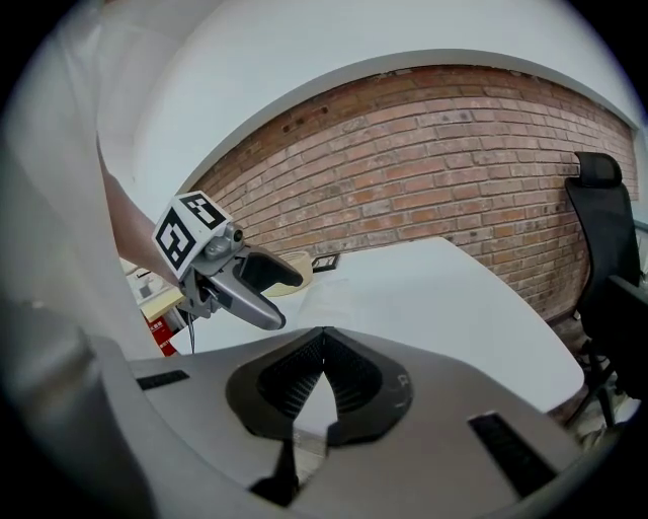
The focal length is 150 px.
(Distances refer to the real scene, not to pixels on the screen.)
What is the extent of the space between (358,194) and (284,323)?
547mm

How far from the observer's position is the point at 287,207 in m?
0.685

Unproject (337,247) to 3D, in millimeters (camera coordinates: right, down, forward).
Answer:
(55, -39, 667)

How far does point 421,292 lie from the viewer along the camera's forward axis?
10.27 inches

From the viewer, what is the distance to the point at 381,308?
0.853ft

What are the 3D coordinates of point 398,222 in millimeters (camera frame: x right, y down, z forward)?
(281, -131, 547)

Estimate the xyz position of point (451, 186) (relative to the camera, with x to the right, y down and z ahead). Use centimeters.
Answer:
(45.7, -25.7, 43.4)

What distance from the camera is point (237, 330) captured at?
30.4 centimetres

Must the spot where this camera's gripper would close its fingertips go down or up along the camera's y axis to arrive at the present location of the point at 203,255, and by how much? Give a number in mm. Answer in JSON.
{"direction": "up", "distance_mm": 54}

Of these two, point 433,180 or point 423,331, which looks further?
point 433,180

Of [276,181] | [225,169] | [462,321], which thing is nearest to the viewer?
[462,321]

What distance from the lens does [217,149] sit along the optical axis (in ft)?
1.873

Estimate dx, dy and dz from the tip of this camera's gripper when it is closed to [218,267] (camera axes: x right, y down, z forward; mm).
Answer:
(-114, -41, 46)

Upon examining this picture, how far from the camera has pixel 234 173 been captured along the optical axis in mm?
722

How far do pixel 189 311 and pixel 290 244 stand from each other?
0.593 m

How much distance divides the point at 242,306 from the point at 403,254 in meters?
0.459

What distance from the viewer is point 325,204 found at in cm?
62.2

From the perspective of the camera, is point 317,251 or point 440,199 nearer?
point 440,199

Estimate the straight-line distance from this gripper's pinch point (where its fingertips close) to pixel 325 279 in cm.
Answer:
35.2

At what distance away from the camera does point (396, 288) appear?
0.304 metres

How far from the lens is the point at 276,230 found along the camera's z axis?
0.745m

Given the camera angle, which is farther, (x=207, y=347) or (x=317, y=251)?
(x=317, y=251)

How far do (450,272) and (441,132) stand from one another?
20.20 inches

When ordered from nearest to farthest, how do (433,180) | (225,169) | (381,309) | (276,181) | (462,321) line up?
(462,321) < (381,309) < (433,180) < (276,181) < (225,169)

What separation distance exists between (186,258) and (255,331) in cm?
22.5

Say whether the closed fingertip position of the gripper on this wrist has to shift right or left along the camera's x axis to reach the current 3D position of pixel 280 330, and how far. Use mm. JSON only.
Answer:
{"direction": "left", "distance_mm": 79}

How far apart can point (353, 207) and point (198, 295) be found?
0.568 meters
